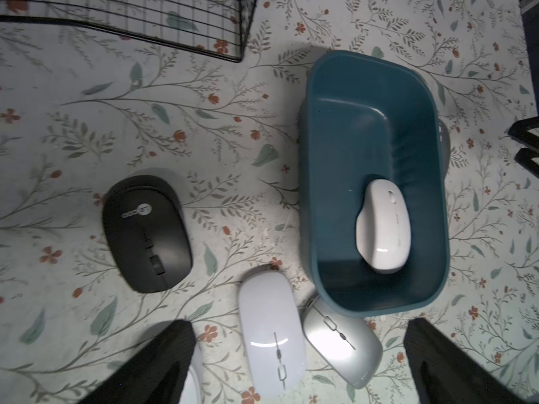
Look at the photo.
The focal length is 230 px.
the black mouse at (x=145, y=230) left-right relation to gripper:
left
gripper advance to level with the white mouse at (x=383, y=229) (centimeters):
15.4
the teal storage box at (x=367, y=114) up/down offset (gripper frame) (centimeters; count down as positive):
-4.8
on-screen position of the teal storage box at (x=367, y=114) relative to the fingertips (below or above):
above
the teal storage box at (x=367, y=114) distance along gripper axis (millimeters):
262
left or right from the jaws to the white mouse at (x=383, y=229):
right
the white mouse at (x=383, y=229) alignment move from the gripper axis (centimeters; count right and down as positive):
[10.0, 5.5]
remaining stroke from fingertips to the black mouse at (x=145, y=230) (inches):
3.7
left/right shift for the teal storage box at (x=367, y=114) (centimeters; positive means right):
9.8
